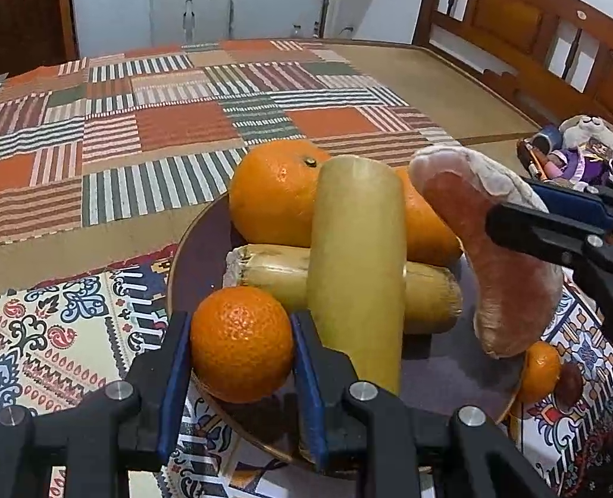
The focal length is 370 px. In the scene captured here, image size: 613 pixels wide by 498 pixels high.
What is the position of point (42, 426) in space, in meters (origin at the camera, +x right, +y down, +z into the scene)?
(-0.054, 0.040, 0.057)

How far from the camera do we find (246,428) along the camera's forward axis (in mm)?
125

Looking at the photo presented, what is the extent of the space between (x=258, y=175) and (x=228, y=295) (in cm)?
8.2

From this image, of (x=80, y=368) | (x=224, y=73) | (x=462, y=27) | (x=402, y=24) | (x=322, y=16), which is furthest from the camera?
(x=322, y=16)

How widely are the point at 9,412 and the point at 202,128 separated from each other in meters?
0.67

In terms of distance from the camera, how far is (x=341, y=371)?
91 millimetres

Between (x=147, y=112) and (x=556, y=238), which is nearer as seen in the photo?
(x=556, y=238)

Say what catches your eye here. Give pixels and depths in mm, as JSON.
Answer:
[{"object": "small orange", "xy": [241, 344], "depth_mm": 99}, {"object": "dark plate", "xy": [194, 256], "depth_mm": 182}]

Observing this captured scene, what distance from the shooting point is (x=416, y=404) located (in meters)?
0.15

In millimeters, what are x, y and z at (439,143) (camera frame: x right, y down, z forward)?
(311, -233, 777)

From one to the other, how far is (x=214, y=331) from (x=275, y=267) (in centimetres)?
6.0

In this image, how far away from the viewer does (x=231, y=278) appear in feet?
0.55

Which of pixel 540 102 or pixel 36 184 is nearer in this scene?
pixel 36 184

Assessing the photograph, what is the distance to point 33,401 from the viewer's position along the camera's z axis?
129 mm

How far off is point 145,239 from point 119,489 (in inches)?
17.40

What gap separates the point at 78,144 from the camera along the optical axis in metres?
0.56

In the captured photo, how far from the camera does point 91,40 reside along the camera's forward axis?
1.42 metres

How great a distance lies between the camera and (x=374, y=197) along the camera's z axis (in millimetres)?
129
